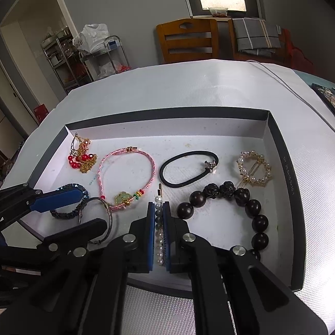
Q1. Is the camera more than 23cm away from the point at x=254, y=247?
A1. Nope

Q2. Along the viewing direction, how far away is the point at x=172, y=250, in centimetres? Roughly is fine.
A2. 7cm

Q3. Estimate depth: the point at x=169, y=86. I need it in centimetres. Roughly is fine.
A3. 30cm

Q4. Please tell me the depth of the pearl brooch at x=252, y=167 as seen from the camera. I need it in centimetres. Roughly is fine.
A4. 14cm

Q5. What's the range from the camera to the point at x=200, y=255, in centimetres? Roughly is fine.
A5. 6cm

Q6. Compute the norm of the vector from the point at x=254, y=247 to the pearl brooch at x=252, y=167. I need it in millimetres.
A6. 76mm

